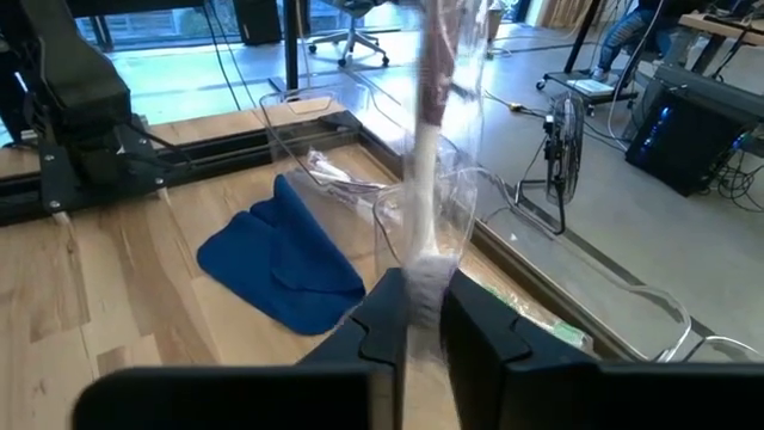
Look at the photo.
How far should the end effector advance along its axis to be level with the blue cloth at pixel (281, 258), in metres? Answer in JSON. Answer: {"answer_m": 0.296}
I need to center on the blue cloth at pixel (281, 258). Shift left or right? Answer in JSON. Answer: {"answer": "left"}
